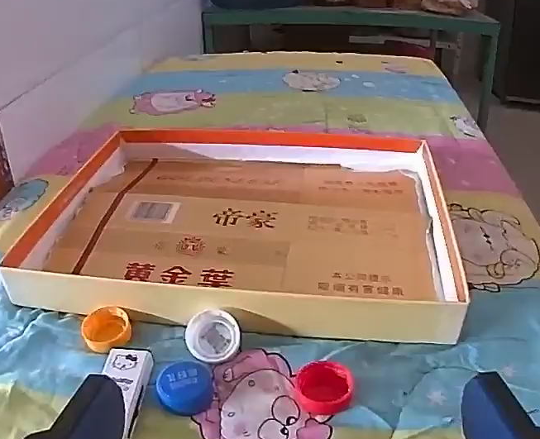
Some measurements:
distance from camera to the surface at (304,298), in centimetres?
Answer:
About 28.0 centimetres.
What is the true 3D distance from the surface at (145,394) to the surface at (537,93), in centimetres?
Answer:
Roughly 244.5 centimetres.
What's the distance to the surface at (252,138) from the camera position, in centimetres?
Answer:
It's about 47.9 centimetres away.
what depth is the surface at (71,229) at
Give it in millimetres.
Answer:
The camera is 393 millimetres from the surface at (71,229).
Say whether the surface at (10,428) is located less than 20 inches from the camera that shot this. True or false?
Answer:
true
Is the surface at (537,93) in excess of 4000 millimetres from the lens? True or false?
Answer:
false
